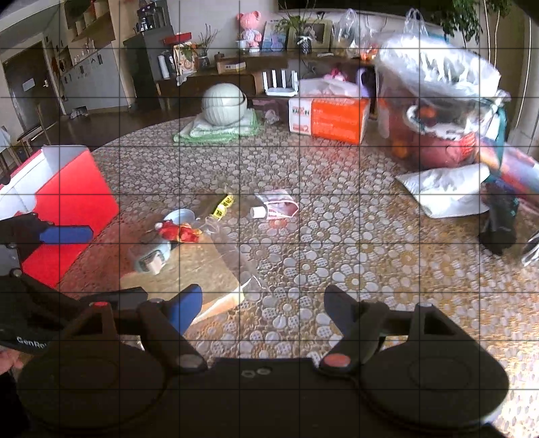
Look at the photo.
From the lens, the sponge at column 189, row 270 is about 215 millimeters away.
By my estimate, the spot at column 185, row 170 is 381 millimeters from the camera.
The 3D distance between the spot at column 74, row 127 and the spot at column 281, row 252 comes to 4146 millimeters.
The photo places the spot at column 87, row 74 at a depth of 2436 millimeters.
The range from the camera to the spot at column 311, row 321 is 194 millimeters.
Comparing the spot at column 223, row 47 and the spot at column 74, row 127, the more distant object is the spot at column 74, row 127.
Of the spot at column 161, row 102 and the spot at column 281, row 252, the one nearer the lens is the spot at column 281, row 252.
